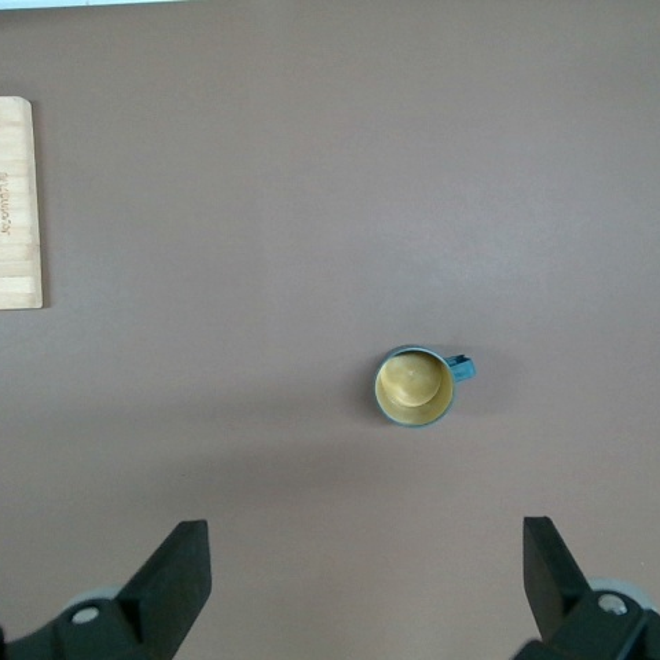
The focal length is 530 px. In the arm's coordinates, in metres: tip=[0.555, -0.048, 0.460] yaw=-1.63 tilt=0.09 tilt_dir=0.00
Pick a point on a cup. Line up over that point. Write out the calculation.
Cup: at (415, 378)
Where the gripper would land: (391, 373)
Gap right in the image ≈ 0.027 m
Gap up in the image ≈ -0.006 m
Image right, in the arm's axes = (cos(yaw), sin(yaw)) = (cos(-1.63), sin(-1.63)) = (-0.059, -0.998)
Image up, in the arm's axes = (-sin(yaw), cos(yaw)) = (0.998, -0.059)
Move = gap right * image right + gap up * image up = 0.027 * (-0.059, -0.998) + (-0.006) * (0.998, -0.059) = (-0.008, -0.027) m
New position = tip + move = (0.555, -0.048) + (-0.008, -0.027) = (0.547, -0.075) m
Distance to move = sqrt((-0.008)^2 + (-0.027)^2) = 0.028 m
Lined up before moving (within 0.02 m)? 0.028 >= 0.02, so no
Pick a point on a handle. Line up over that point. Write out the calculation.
Handle: at (461, 365)
Where the gripper would land: (391, 373)
Gap right in the image ≈ 0.079 m
Gap up in the image ≈ 0.010 m
Image right, in the arm's axes = (cos(yaw), sin(yaw)) = (cos(-1.63), sin(-1.63)) = (-0.059, -0.998)
Image up, in the arm's axes = (-sin(yaw), cos(yaw)) = (0.998, -0.059)
Move = gap right * image right + gap up * image up = 0.079 * (-0.059, -0.998) + 0.010 * (0.998, -0.059) = (0.005, -0.079) m
New position = tip + move = (0.555, -0.048) + (0.005, -0.079) = (0.560, -0.127) m
Distance to move = sqrt(0.005^2 + (-0.079)^2) = 0.079 m
Lined up before moving (within 0.02 m)? 0.079 >= 0.02, so no
